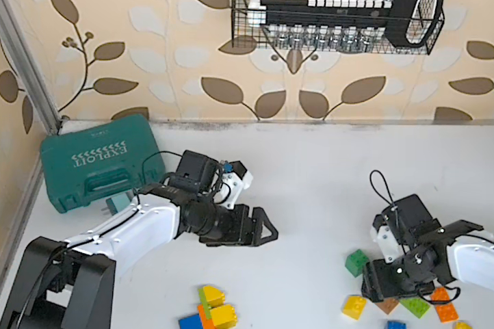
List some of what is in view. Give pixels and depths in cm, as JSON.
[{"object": "yellow lego brick on assembly", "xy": [224, 317], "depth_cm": 89.6}, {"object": "small blue lego brick", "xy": [191, 327], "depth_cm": 88.4}, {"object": "green plastic tool case", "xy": [84, 167], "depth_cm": 108.9}, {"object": "black white tool in basket", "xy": [334, 18], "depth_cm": 86.1}]
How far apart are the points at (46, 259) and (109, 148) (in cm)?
63.9
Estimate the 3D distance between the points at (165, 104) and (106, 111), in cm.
15.1
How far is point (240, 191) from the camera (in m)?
0.865
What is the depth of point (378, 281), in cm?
82.8
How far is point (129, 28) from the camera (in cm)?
105.7
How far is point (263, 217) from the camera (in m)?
0.840
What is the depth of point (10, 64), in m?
1.091
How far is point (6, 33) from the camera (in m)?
1.035
